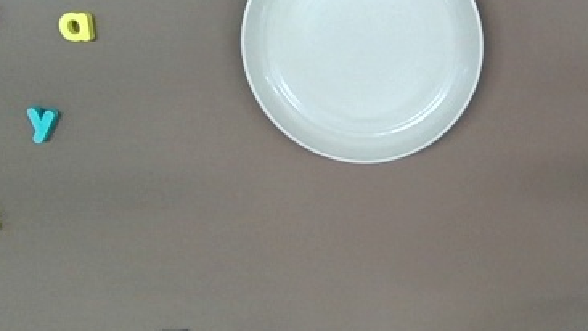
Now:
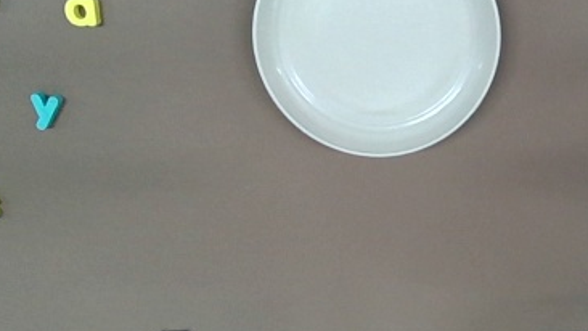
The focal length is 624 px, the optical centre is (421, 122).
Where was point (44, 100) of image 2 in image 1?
[40, 114]
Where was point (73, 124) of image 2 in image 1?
[68, 137]
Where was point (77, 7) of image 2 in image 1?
[71, 22]
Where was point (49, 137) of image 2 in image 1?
[45, 150]
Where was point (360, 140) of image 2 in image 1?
[349, 147]
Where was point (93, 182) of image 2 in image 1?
[90, 194]
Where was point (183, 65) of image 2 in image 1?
[176, 77]
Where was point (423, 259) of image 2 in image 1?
[415, 264]
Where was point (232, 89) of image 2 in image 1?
[223, 99]
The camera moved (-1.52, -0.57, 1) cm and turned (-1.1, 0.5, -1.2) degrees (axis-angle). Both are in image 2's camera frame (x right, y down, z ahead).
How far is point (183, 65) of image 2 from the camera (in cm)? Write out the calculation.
Match in image 1: (176, 77)
Lens distortion: small
Without the rotation = (176, 77) rotated by (1.1, -0.5, 1.2) degrees = (170, 60)
Shift in x = 170 - 183 = -13 px
Pixels from centre = 170 - 421 = -251 px
Depth = (focal length · move right - pixels from centre · move ahead) / shift = (624 · (-1.52) - (-251) · 1) / (-13) = (-948.48 - (-251)) / (-13) = -697.48 / (-13) = 53.7 cm
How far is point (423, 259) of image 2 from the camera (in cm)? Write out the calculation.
Match in image 1: (415, 264)
Lens distortion: small
Without the rotation = (415, 264) rotated by (1.1, -0.5, 1.2) degrees = (407, 251)
Shift in x = 407 - 423 = -16 px
Pixels from centre = 407 - 421 = -14 px
Depth = (focal length · move right - pixels from centre · move ahead) / shift = (624 · (-1.52) - (-14) · 1) / (-16) = (-948.48 - (-14)) / (-16) = -934.48 / (-16) = 58.4 cm
